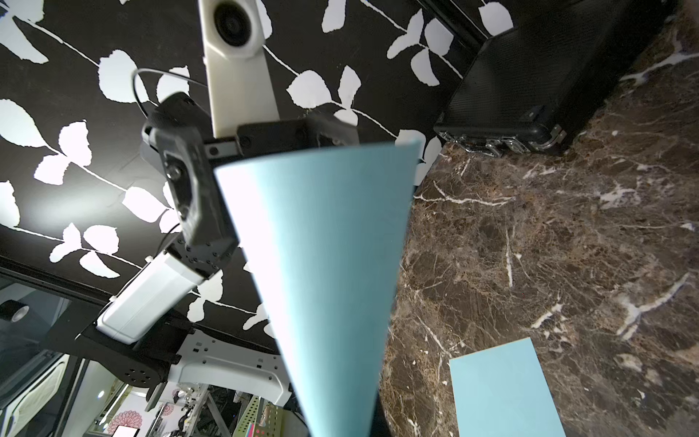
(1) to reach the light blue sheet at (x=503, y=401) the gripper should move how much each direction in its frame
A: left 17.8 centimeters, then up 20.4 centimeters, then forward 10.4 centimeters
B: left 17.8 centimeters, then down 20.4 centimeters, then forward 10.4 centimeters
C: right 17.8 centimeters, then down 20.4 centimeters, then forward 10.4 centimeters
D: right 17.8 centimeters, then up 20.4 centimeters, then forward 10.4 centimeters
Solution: C
